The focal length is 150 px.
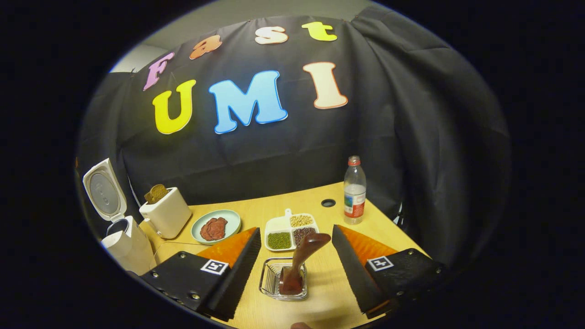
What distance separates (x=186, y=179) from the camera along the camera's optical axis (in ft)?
2.20

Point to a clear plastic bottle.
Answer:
(355, 192)

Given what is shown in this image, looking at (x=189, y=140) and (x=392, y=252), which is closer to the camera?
(x=392, y=252)

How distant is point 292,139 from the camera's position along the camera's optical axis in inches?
25.53

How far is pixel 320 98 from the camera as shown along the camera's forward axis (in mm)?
595

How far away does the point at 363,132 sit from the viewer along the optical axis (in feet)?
2.10

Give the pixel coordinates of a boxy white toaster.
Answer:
(165,212)

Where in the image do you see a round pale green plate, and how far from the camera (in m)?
[234, 220], 0.461 m

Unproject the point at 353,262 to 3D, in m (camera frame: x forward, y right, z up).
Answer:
(0.075, 0.043, -0.076)

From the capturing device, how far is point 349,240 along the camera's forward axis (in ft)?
0.34

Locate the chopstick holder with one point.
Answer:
(273, 280)

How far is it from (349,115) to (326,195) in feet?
1.43

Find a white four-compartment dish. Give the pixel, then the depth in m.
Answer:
(289, 230), 0.386 m

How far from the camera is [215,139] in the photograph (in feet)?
2.04

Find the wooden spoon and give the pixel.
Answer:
[301,261]

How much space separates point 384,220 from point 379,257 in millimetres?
357

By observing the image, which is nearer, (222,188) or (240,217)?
(240,217)

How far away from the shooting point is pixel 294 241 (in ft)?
1.10

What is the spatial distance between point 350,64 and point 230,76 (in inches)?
24.24

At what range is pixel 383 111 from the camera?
1.825 feet

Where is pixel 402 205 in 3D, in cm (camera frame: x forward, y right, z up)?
(56.3, 55.6, -22.3)

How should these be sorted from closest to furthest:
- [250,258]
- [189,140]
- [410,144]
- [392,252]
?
[392,252], [250,258], [410,144], [189,140]

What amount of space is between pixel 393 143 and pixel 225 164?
32.55 inches
